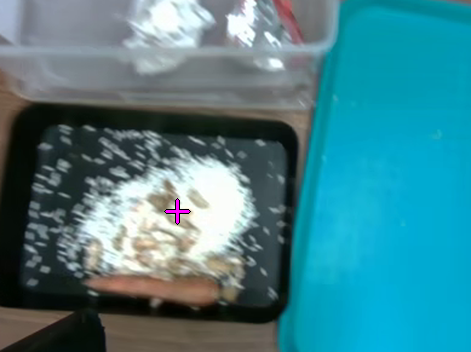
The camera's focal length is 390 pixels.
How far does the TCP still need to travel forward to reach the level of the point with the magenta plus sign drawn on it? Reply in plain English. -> Looking down the gripper's axis, the fingertips are behind the point with the magenta plus sign drawn on it by 26.6cm.
